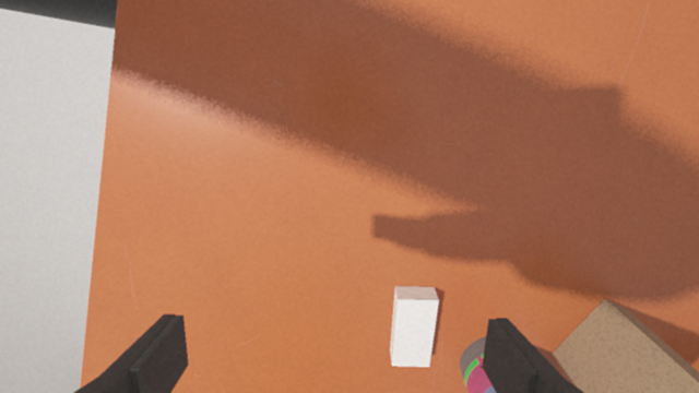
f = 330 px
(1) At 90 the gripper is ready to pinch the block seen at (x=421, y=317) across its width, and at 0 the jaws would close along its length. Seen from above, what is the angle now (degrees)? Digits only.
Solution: 89
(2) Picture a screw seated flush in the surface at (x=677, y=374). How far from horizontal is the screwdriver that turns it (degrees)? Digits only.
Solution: 0
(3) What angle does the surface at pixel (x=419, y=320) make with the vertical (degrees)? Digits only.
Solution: 90
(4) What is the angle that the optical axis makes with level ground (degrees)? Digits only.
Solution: 69
